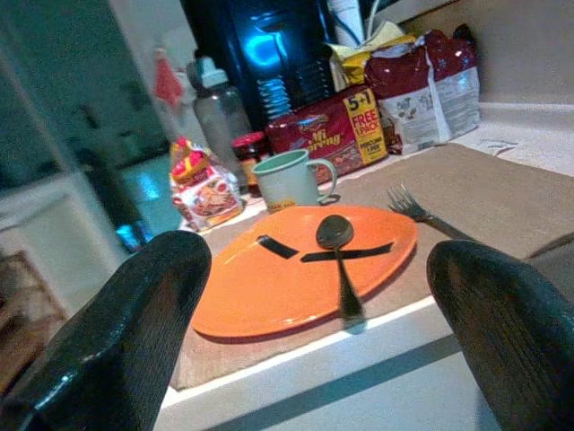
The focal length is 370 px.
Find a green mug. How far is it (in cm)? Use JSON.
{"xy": [289, 180], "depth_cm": 47.7}
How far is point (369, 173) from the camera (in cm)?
57.9
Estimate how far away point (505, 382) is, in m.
0.071
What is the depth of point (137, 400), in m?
0.066
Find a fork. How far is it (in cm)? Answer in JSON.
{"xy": [417, 211], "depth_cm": 40.4}
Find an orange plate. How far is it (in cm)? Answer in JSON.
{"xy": [305, 270], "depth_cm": 37.4}
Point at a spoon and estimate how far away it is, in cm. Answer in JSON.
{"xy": [340, 260], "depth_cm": 35.4}
